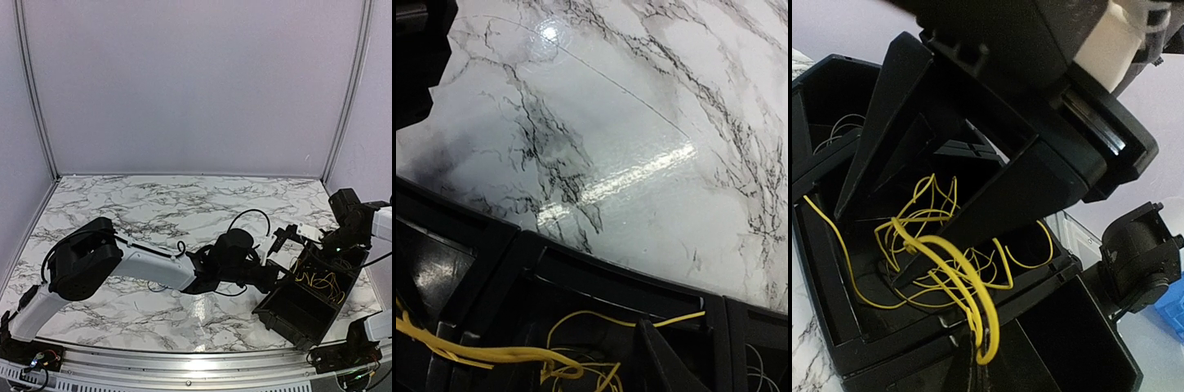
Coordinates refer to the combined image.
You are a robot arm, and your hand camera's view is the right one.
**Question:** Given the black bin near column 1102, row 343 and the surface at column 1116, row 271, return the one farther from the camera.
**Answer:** The more distant is the surface at column 1116, row 271.

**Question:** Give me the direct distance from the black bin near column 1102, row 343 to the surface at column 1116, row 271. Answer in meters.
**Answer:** Estimated: 0.073 meters.

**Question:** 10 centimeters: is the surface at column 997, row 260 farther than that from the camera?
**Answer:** yes

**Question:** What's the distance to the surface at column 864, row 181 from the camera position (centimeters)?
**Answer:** Approximately 10.2 centimeters.

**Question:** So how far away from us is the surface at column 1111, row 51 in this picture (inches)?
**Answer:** 3.3 inches, roughly.

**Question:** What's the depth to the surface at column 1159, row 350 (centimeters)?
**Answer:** Around 39.6 centimeters.

